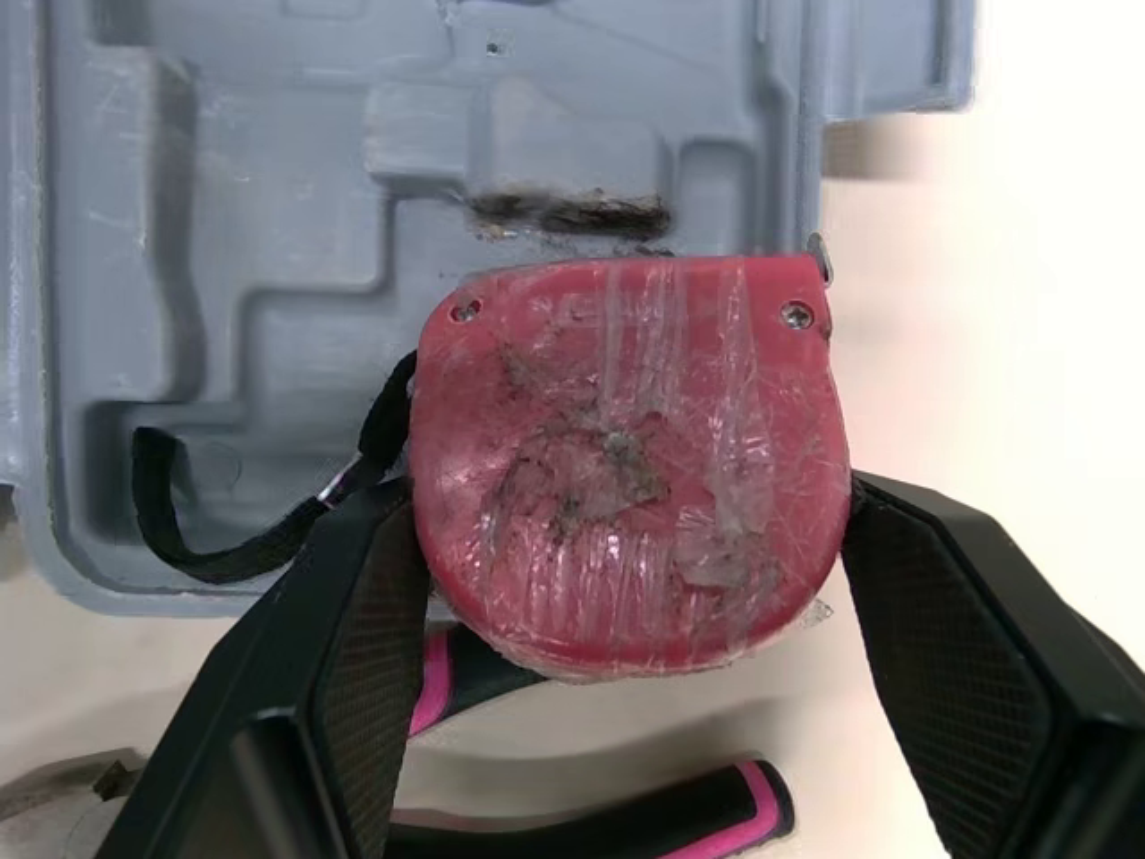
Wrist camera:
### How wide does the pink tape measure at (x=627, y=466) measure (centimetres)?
5.4cm

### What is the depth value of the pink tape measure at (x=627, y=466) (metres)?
0.085m

